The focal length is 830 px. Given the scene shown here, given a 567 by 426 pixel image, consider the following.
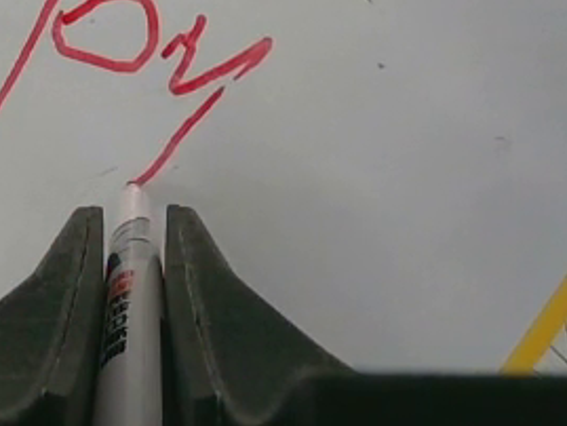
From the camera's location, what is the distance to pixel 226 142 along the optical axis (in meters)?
0.187

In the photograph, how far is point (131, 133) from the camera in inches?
7.34

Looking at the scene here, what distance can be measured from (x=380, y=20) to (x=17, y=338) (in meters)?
0.116

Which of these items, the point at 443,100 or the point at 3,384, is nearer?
the point at 3,384

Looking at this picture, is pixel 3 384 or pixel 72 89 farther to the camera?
pixel 72 89

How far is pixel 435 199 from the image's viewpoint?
0.631ft

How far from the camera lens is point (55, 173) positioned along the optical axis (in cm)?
19.0

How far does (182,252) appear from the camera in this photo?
0.124m

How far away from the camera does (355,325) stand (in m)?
0.204

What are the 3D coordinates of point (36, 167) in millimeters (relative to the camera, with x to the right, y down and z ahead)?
(-58, -10, 190)

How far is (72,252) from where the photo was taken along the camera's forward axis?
120mm

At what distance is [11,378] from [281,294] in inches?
5.02

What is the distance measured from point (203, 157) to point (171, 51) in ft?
0.083

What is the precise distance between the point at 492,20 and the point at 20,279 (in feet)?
0.404

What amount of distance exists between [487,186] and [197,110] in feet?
0.216

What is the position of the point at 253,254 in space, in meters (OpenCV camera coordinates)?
(-0.007, 0.009, 0.197)

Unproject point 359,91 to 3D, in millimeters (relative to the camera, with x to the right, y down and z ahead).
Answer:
(16, -27, 183)

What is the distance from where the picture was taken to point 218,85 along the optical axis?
0.182m

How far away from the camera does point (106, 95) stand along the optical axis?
0.183 metres

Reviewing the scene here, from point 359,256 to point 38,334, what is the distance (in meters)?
0.117
